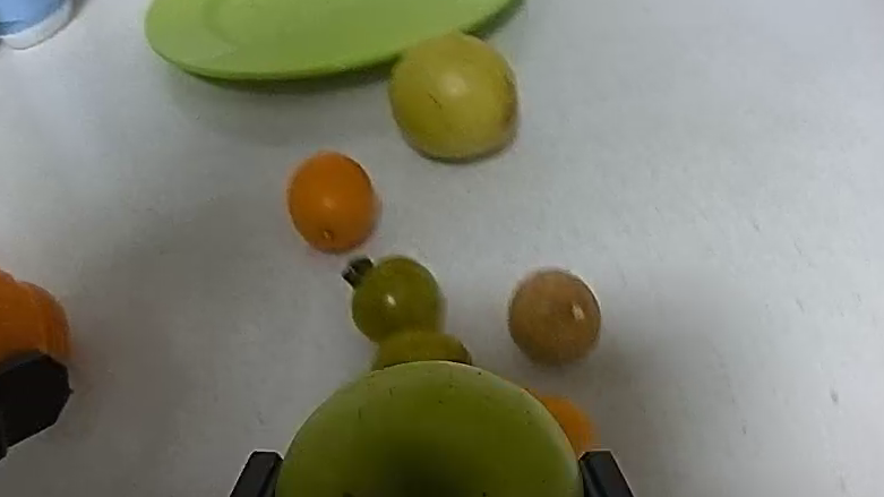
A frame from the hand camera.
Identify which is larger in the physical world, the brownish round fruit at (554, 316) or the yellow-green apple.
Answer: The yellow-green apple
is the yellow-green apple down or up from the brownish round fruit at (554, 316) in the photo? one word answer
Answer: Up
